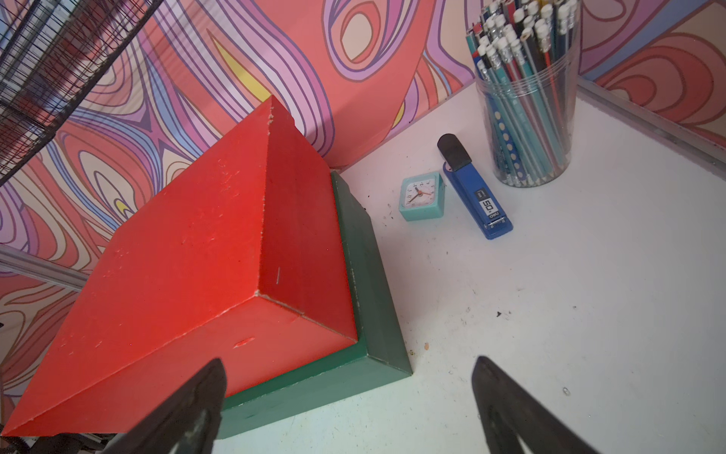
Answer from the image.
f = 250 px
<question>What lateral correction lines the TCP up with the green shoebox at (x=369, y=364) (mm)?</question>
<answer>Right: 15 millimeters</answer>
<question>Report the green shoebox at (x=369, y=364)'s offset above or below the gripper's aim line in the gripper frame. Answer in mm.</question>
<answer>Down: 122 millimeters</answer>
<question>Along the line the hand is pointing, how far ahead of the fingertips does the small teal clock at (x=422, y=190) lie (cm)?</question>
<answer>31.9 centimeters</answer>
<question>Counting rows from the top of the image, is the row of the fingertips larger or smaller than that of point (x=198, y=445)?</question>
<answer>Smaller</answer>
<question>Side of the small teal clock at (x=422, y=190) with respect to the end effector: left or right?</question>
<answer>Right</answer>
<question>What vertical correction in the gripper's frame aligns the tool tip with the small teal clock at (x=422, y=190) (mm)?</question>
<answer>Down: 42 millimeters</answer>
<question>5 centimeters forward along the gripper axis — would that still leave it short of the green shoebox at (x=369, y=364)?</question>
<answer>Yes</answer>
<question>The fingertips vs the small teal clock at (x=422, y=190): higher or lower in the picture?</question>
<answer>Lower</answer>
